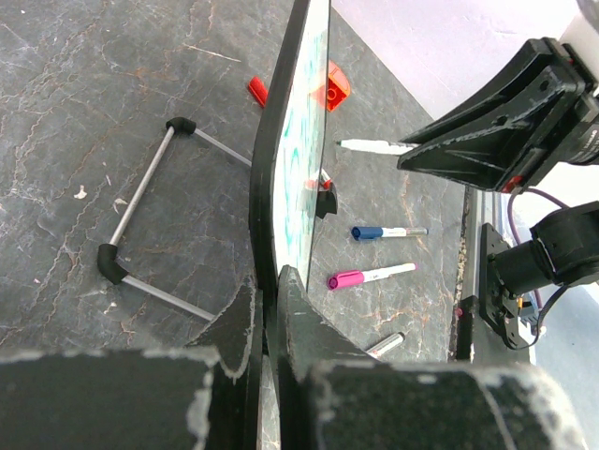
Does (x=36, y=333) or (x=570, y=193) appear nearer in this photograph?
(x=36, y=333)

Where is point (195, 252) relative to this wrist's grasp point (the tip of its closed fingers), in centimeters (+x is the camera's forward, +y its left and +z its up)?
(13.9, 6.5, -0.1)

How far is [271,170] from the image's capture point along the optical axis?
99 millimetres

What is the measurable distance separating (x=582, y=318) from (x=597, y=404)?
0.178m

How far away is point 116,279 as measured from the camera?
23.8 cm

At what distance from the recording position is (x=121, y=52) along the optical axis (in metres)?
0.331

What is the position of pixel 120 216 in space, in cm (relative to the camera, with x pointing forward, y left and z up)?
(26.2, 11.9, 0.6)

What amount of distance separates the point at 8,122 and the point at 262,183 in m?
0.232

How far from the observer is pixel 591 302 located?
82.2 cm

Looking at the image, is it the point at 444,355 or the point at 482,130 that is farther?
the point at 444,355

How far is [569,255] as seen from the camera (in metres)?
0.485

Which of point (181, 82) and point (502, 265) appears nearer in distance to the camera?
point (181, 82)

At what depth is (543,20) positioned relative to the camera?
64.0 cm

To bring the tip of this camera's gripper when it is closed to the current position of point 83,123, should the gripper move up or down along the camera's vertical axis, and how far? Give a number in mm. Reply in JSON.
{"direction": "up", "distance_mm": 91}

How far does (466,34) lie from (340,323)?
0.576 metres

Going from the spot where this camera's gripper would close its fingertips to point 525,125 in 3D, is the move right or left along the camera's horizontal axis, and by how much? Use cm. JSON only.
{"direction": "right", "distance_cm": 16.6}

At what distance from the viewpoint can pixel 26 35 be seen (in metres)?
0.279

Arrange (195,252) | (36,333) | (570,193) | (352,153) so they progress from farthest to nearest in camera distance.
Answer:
(570,193), (352,153), (195,252), (36,333)

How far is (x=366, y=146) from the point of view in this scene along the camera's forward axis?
1.083 feet

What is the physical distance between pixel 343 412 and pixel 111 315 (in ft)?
0.762

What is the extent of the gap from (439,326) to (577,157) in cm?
21.8

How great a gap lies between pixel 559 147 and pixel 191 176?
26.7cm

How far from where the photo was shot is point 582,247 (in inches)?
18.78

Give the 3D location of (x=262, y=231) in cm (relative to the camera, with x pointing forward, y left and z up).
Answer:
(10.2, 0.9, -0.2)

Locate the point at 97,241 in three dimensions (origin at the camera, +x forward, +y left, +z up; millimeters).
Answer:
(245, 126, -10)

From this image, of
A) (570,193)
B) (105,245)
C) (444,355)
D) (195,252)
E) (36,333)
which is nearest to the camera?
(36,333)

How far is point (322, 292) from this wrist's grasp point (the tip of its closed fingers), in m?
0.210
